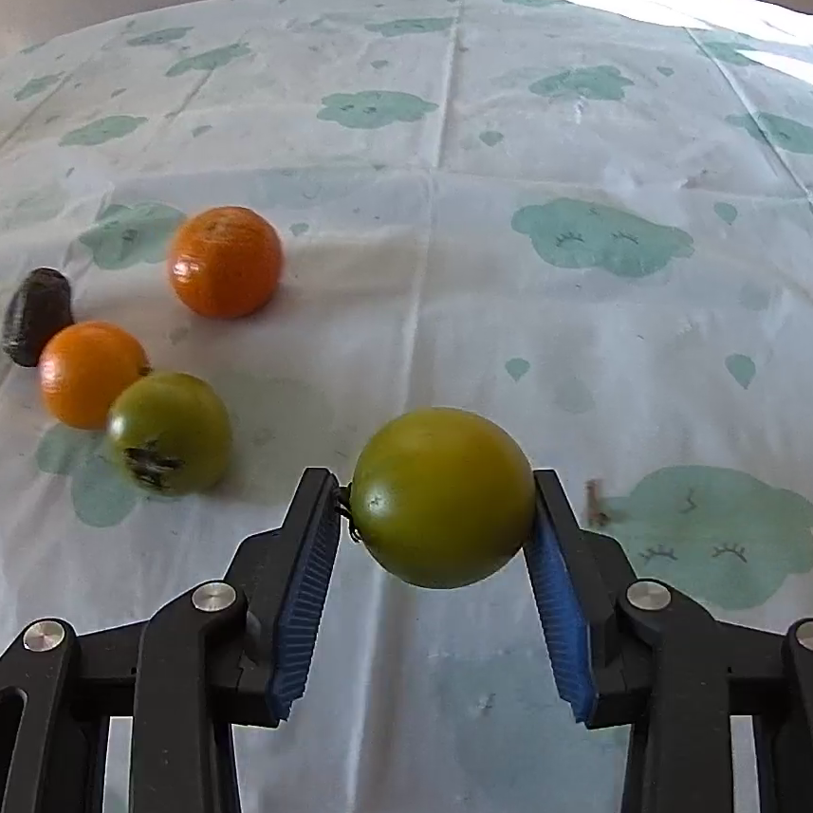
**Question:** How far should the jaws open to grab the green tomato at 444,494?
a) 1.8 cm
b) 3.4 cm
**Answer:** b)

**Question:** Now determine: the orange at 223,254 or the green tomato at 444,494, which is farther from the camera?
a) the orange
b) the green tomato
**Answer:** a)

